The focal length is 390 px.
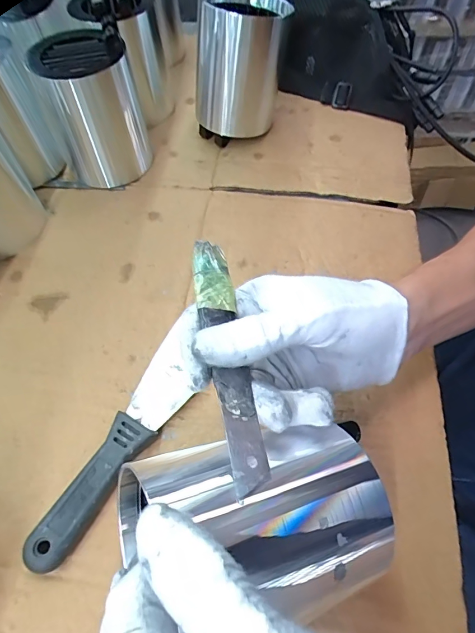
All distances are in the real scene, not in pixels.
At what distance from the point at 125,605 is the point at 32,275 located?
0.300 meters

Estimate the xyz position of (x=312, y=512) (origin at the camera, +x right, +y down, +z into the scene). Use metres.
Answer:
(0.036, 0.095, 0.191)

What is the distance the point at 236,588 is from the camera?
120 millimetres

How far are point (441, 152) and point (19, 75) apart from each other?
139.7 centimetres

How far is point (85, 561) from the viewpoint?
24.2 centimetres

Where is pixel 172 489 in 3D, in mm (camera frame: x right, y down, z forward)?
(-29, 77, 175)

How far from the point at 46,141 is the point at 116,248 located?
0.139 meters

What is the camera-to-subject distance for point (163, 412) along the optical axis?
283 mm

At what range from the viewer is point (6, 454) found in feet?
0.905

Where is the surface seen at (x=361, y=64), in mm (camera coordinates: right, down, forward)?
(147, -299, 468)

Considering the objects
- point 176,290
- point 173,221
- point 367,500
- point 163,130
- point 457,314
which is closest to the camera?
point 367,500

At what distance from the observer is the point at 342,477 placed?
204 mm

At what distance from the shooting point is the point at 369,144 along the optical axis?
1.461 ft

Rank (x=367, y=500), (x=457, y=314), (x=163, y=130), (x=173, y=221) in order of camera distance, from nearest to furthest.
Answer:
(x=367, y=500)
(x=457, y=314)
(x=173, y=221)
(x=163, y=130)

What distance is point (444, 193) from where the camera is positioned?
1444 millimetres

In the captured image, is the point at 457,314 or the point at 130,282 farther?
the point at 130,282

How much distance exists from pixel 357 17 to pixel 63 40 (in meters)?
0.318

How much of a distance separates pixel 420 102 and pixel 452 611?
1.559 ft

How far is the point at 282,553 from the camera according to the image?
171mm

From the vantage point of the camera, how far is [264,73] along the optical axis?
407 mm

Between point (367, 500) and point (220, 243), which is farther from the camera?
point (220, 243)

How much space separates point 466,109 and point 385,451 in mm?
1639
